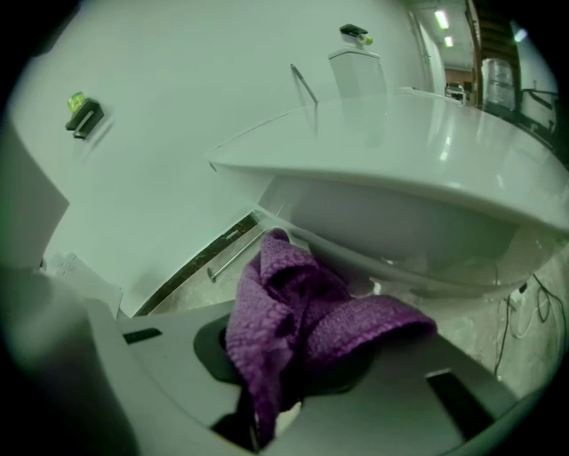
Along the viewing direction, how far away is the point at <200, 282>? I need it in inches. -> about 28.1 inches
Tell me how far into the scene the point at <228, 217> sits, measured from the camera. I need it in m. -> about 0.765 meters
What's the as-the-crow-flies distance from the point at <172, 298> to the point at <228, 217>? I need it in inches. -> about 27.9 inches
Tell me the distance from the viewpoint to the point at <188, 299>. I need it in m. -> about 0.654 meters
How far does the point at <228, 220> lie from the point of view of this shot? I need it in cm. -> about 77.3 centimeters
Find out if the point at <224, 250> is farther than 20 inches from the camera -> yes
